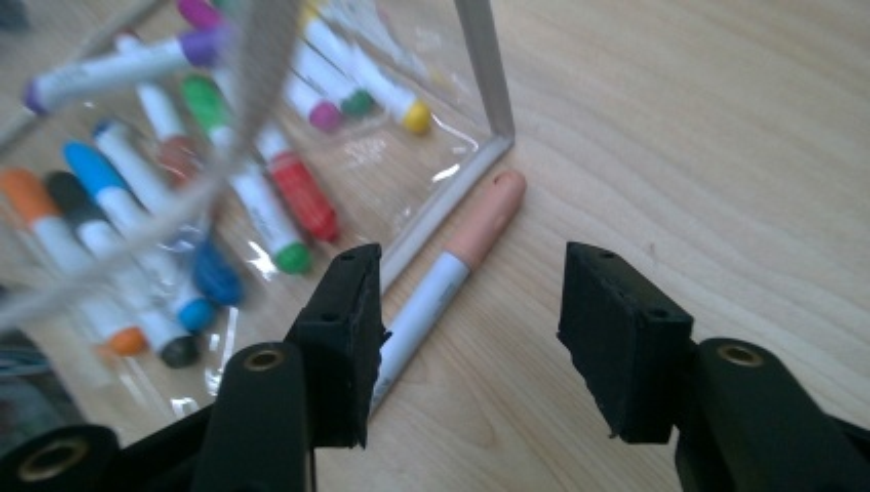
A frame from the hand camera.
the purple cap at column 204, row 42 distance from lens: 0.224 metres
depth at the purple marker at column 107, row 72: 0.227 metres
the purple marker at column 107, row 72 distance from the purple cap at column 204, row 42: 0.054 metres
